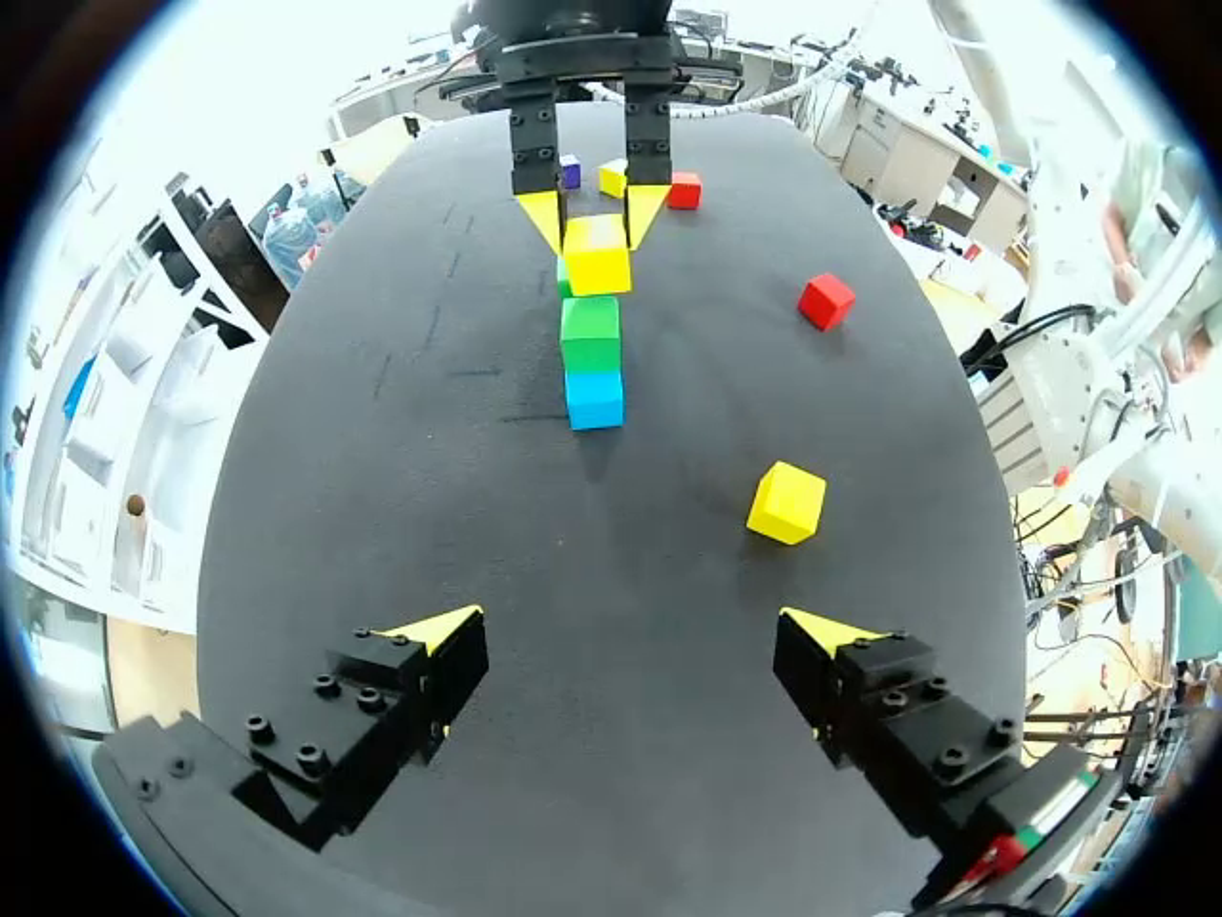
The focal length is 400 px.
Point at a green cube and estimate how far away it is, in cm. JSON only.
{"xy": [587, 316], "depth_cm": 19.6}
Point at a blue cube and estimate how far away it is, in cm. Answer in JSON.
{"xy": [592, 392], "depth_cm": 21.3}
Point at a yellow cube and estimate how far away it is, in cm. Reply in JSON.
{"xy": [787, 507], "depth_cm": 19.2}
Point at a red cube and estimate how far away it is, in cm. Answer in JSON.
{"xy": [825, 304], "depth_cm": 25.8}
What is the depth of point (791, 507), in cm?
19.2
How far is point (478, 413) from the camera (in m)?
0.24
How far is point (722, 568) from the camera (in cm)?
20.8
